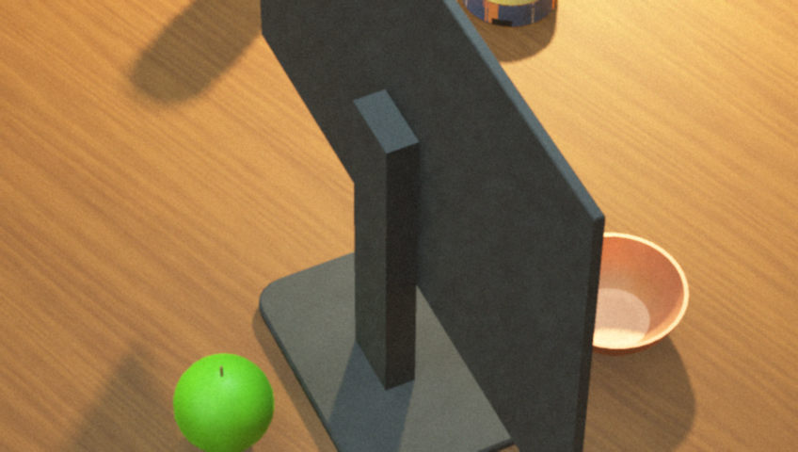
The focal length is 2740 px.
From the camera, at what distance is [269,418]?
2.038 metres

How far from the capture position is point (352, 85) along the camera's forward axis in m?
1.997

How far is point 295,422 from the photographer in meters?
2.081

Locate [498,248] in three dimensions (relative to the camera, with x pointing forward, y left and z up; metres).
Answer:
(1.813, -0.066, -0.015)

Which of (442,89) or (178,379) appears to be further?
(178,379)

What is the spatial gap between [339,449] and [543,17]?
490mm

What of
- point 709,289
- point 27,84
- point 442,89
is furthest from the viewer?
point 27,84

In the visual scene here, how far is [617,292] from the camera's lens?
216.0 cm

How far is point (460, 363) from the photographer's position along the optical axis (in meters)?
2.105

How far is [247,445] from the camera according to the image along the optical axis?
6.675ft

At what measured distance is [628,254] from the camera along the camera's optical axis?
84.93 inches

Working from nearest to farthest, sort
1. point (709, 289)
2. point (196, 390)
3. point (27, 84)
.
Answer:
point (196, 390) < point (709, 289) < point (27, 84)

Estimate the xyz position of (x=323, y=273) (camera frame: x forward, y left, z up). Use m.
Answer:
(2.163, 0.060, -0.038)

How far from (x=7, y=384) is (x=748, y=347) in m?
0.575

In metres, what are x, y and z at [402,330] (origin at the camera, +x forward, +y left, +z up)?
(2.042, -0.002, -0.078)

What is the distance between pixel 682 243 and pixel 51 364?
51.2 centimetres

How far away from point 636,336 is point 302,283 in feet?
0.871

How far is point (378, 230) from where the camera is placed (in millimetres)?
1962

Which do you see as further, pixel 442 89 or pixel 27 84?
pixel 27 84

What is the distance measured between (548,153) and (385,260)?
1.077ft

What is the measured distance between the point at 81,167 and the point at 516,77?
0.375m

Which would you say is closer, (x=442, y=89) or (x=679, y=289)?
(x=442, y=89)

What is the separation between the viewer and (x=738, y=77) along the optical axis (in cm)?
231.9
